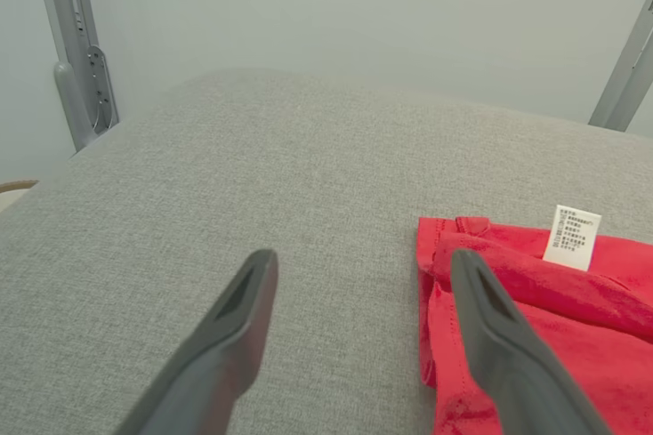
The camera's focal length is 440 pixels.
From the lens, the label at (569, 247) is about 234 millimeters away.
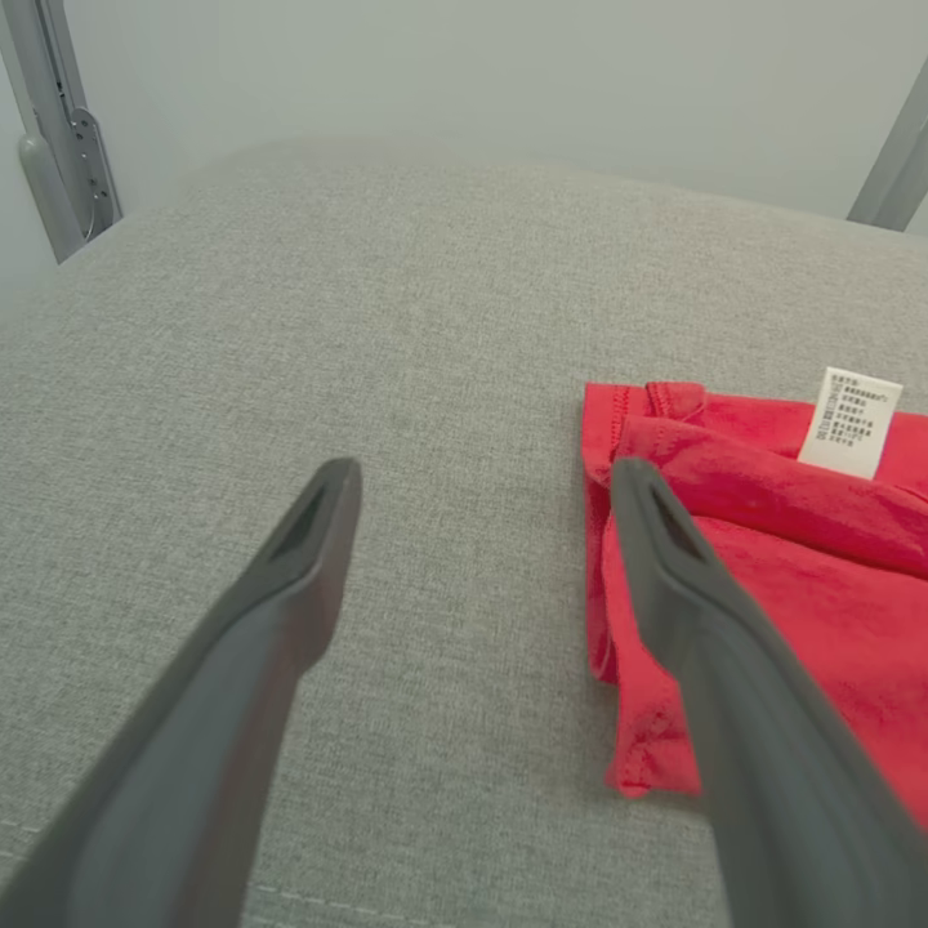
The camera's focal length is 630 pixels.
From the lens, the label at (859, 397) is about 196 millimeters away.
